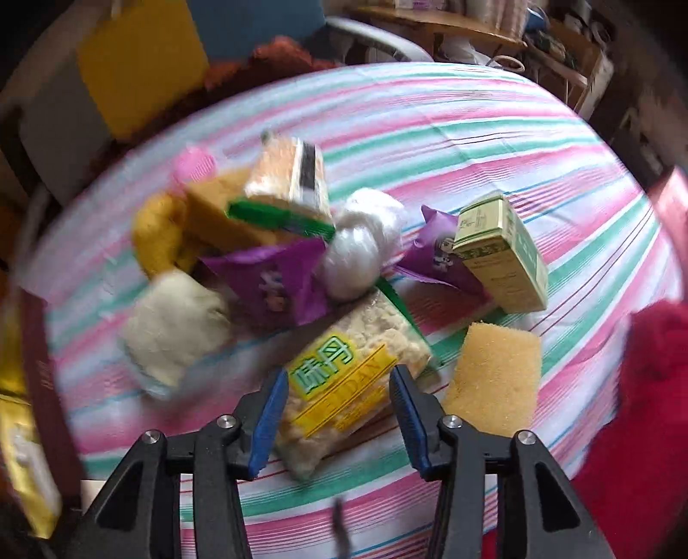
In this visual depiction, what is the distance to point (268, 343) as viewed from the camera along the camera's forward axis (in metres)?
0.16

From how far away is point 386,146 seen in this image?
219mm

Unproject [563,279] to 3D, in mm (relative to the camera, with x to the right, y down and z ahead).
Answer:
(188, -17, 160)

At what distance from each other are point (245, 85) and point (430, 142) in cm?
32.2

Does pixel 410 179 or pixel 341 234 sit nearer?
pixel 341 234

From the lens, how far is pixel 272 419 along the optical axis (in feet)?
0.29

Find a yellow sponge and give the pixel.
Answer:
(495, 374)

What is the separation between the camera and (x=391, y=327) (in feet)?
0.45

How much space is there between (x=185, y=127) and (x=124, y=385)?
1.118ft

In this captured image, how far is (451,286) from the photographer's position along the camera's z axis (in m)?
0.17

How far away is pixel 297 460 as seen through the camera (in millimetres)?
123

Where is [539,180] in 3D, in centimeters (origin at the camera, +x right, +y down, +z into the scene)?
(21.3, -12.6, 19.8)

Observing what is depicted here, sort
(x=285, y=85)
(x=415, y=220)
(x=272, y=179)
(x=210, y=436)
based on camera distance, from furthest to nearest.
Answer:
1. (x=285, y=85)
2. (x=415, y=220)
3. (x=272, y=179)
4. (x=210, y=436)

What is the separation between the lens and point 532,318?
154 mm

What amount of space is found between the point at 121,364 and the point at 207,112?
346 mm

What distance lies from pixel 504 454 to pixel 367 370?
0.253 feet

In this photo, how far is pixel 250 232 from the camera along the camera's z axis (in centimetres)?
14.7

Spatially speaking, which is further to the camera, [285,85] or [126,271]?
[285,85]

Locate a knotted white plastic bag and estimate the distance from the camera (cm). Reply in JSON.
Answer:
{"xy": [366, 245], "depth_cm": 14.7}
